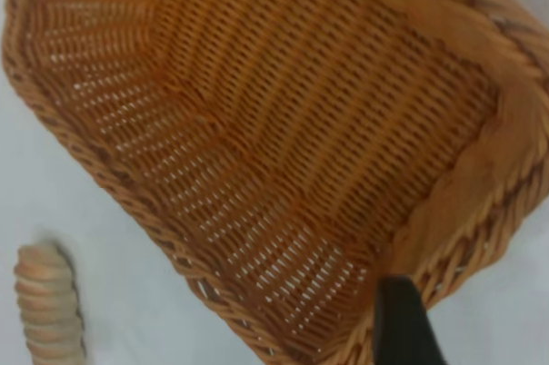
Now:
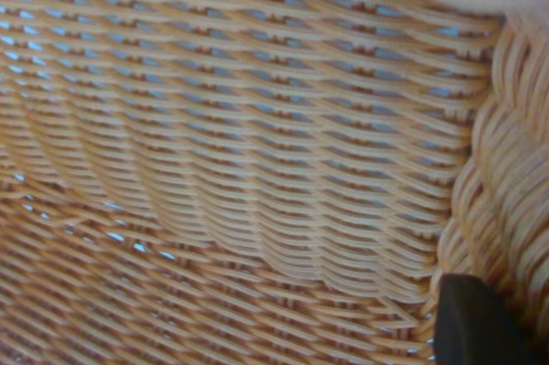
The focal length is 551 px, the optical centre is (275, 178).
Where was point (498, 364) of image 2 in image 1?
on the gripper
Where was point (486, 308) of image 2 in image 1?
on the gripper
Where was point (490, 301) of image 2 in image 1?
on the gripper
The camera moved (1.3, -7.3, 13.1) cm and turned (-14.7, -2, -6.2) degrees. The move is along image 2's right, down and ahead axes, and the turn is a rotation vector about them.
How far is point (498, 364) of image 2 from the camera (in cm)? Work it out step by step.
Same point in image 1: it moves with the camera, so can't triangulate
Estimated depth: about 8.9 cm
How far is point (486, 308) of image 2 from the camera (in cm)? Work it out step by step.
Same point in image 1: it moves with the camera, so can't triangulate
Estimated depth: about 10.6 cm
